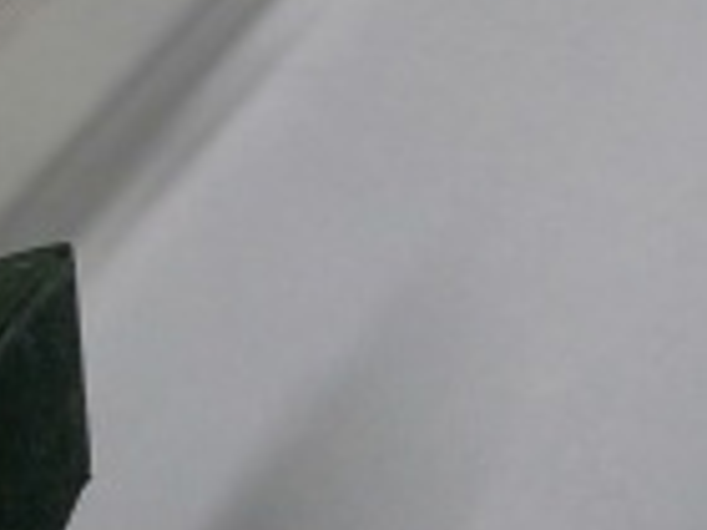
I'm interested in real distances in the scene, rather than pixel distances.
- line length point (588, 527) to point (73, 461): 8 centimetres
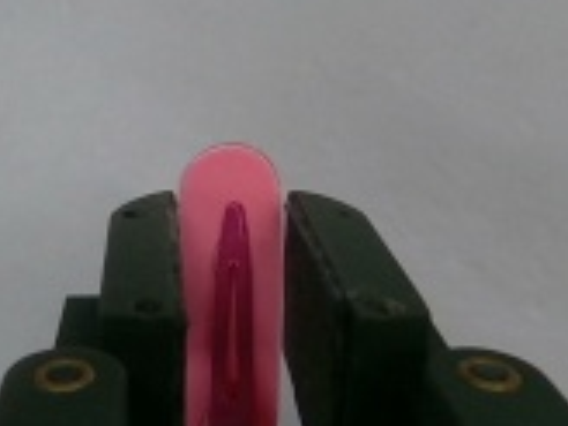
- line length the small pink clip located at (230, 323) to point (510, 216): 8 centimetres
